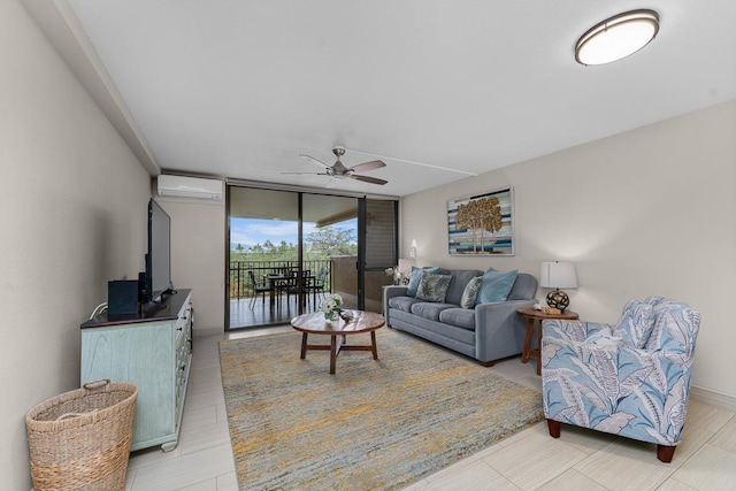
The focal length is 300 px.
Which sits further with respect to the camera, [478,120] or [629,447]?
[478,120]

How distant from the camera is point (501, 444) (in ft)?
6.46

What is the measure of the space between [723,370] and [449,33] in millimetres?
3332

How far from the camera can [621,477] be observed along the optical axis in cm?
166

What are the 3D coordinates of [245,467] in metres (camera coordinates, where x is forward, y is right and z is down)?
(1.75, -0.70, 1.27)

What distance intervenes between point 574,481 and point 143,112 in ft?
13.2

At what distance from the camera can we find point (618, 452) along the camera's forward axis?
1877 millimetres

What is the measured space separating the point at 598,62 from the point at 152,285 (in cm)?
334

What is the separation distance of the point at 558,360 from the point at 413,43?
7.21 feet

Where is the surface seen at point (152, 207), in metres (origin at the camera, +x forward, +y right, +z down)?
(2.28, -1.62, -0.28)

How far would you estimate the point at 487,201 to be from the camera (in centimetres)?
449

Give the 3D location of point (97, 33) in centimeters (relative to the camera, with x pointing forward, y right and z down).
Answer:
(169, -151, -118)

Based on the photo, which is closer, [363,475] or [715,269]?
[363,475]

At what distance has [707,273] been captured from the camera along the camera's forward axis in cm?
252

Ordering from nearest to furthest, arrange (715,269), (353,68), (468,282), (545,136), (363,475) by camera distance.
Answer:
1. (363,475)
2. (353,68)
3. (715,269)
4. (545,136)
5. (468,282)

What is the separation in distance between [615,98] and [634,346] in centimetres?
188

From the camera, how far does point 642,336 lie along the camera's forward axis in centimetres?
198

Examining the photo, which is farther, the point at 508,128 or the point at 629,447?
the point at 508,128

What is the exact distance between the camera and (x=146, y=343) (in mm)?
1883

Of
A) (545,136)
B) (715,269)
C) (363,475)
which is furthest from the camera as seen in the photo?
(545,136)

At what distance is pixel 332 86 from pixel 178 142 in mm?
2111

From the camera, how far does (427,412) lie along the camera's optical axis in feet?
7.68

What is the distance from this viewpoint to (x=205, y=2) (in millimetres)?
1483
